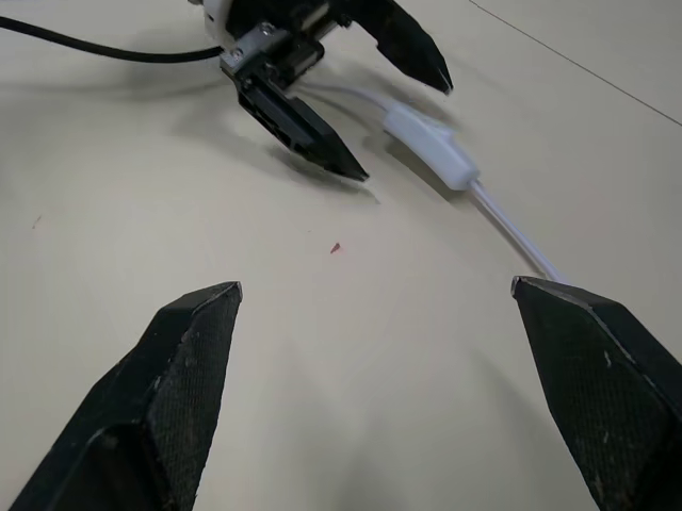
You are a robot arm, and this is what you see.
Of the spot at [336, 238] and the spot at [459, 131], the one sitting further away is the spot at [459, 131].
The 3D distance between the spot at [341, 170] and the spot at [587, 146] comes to 15 cm.
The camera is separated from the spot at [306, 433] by 15 cm.
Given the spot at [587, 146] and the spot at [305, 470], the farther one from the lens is the spot at [587, 146].
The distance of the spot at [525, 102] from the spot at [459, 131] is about 6 cm.
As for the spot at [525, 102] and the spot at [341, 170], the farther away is the spot at [525, 102].
